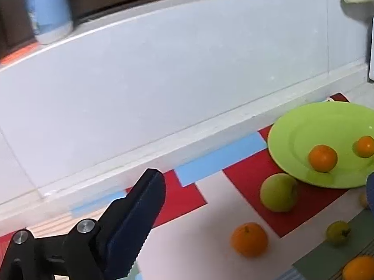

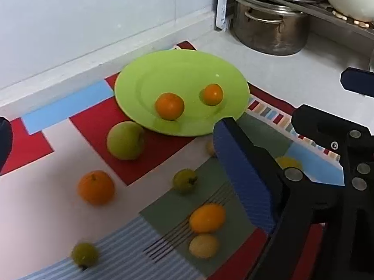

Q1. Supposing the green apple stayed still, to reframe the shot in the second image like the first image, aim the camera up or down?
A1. up

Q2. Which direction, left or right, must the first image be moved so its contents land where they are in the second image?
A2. left

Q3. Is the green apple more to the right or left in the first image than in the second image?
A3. right

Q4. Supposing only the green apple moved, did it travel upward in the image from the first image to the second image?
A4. yes

